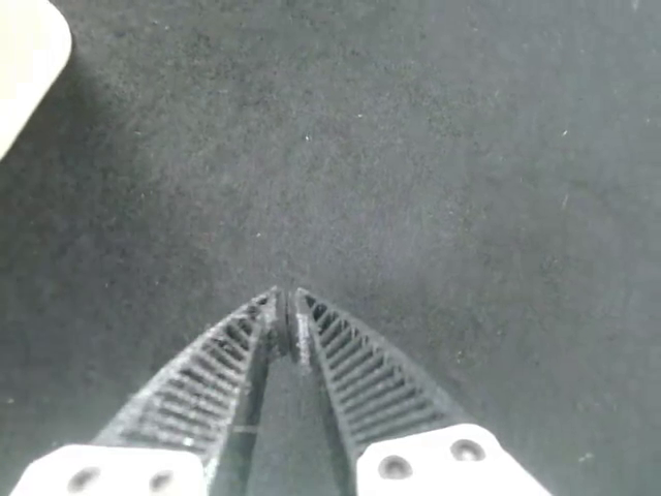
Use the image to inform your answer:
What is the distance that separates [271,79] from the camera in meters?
0.181

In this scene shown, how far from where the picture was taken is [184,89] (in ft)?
0.563

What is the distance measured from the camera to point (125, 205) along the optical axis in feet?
0.526

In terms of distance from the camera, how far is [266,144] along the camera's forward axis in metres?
0.177

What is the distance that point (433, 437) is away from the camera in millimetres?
84

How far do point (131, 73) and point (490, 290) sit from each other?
0.160 m

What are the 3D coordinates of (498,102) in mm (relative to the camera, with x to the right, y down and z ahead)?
(77, -61, 208)

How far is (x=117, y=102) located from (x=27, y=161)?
35mm

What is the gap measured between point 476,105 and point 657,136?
100 mm

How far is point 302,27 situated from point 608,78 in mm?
151

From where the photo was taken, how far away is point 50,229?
153 millimetres

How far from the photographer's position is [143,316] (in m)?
0.157

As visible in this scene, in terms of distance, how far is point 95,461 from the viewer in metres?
0.079

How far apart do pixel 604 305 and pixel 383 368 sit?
0.151m

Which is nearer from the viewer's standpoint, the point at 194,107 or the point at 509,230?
the point at 194,107

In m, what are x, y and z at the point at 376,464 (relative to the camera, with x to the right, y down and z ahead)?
(0.009, 0.037, 0.078)

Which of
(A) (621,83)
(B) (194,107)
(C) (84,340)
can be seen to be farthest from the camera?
(A) (621,83)

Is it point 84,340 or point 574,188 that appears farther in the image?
point 574,188

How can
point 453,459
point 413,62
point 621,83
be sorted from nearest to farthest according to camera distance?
1. point 453,459
2. point 413,62
3. point 621,83

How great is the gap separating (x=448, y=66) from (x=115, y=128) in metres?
0.137

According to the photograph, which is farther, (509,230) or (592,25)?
(592,25)

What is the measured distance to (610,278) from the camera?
0.687ft

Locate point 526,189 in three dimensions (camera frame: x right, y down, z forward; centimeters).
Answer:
(8.8, -2.2, 20.5)
